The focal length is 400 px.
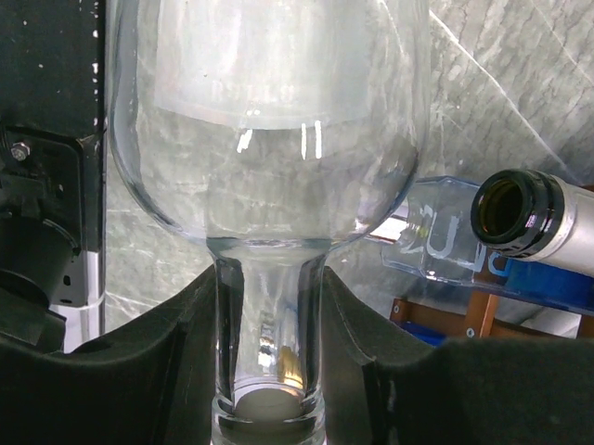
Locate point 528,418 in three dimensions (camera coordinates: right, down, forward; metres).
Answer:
(0.017, 0.015, 0.030)

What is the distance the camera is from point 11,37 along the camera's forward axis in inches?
8.67

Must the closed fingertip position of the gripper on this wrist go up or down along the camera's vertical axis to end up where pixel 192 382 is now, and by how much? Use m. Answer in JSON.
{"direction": "down", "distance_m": 0.017}

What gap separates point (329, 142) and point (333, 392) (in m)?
0.054

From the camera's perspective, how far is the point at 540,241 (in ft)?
0.402

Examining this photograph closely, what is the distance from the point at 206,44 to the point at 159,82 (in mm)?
13

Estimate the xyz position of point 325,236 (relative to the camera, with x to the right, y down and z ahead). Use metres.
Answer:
(0.007, 0.004, 0.100)

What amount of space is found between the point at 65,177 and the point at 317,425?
0.851 feet

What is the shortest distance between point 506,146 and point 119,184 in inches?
11.31

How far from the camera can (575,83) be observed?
0.263 m

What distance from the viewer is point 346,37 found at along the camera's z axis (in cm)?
8.8

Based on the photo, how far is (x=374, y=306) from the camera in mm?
432

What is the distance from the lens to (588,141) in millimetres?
296

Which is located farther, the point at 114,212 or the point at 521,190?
the point at 114,212

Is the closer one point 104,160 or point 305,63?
point 305,63

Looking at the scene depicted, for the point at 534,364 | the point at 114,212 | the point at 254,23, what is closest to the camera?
the point at 534,364

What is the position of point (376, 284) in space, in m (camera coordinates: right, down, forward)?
(0.079, 0.061, 0.404)

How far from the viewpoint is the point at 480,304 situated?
31.5cm

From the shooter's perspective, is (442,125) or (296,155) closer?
(296,155)

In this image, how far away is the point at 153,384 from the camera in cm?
6.4

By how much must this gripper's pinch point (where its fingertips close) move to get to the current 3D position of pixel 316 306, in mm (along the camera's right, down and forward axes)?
(15, 6, -35)

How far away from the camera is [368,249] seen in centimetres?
36.8

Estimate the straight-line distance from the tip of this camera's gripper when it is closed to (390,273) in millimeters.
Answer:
266

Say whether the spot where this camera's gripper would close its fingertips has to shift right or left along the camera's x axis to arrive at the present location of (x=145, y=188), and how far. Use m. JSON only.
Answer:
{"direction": "left", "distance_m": 0.027}

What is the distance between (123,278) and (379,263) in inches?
9.58

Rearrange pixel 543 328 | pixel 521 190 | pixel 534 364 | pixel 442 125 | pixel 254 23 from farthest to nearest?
1. pixel 543 328
2. pixel 442 125
3. pixel 521 190
4. pixel 254 23
5. pixel 534 364

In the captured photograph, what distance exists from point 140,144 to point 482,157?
0.273m
